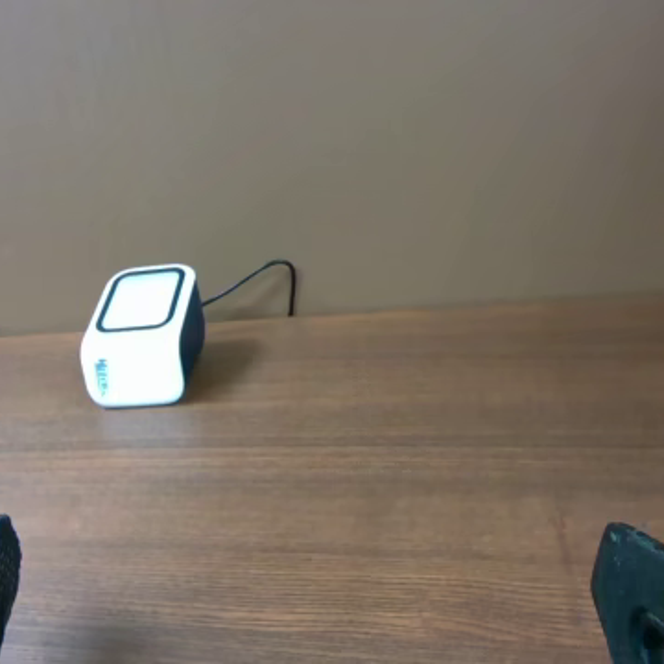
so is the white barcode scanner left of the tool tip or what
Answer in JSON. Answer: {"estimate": true}
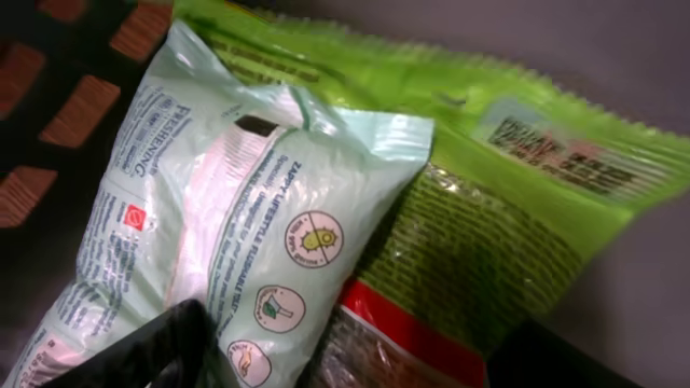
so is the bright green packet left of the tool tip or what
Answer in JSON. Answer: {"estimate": false}
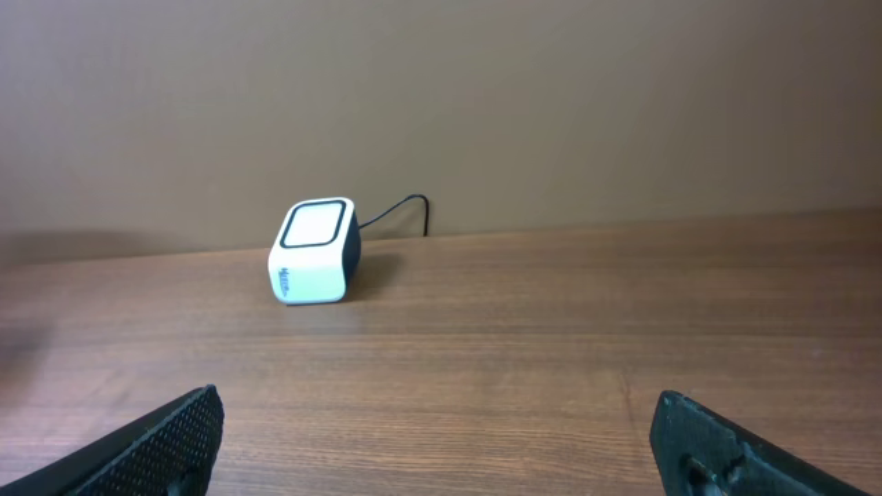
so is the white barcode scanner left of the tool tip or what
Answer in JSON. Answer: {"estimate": true}
